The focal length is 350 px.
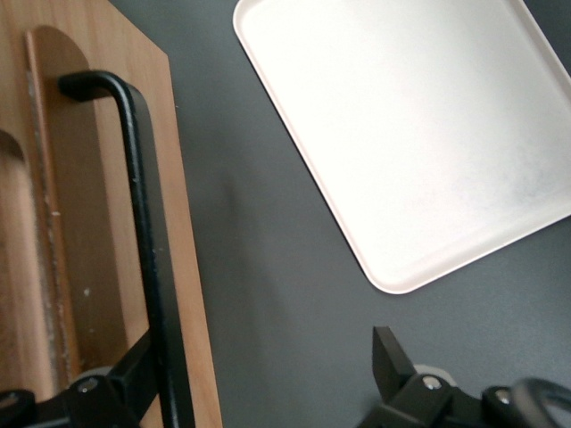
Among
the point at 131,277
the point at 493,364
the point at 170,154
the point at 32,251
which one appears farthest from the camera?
the point at 493,364

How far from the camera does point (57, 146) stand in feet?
0.447

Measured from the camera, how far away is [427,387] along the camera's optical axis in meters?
0.093

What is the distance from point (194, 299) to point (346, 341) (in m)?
0.220

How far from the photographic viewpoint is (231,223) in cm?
40.7

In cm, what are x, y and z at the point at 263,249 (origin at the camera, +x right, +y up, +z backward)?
(-3.0, -4.0, -40.1)

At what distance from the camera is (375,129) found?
0.377m

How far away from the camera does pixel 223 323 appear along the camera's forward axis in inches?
16.16

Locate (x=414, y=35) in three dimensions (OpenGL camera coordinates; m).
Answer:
(0.135, 0.195, -0.369)

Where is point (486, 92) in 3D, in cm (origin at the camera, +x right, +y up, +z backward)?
(20.7, 12.8, -35.7)

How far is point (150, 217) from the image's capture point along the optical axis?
5.20 inches

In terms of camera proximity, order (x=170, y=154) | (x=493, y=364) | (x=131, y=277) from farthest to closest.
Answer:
(x=493, y=364), (x=170, y=154), (x=131, y=277)

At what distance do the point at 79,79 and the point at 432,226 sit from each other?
1.106 ft

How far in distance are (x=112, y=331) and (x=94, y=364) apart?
0.051ft

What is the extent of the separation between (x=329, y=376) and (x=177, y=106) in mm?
365

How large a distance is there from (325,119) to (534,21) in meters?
0.231

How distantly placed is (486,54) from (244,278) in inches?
14.16

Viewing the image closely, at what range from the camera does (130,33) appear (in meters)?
0.218

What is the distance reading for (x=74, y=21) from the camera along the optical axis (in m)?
0.165

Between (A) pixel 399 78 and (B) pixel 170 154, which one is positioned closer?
(B) pixel 170 154

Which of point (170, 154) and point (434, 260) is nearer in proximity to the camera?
point (170, 154)

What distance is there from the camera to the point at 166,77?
27.0 centimetres
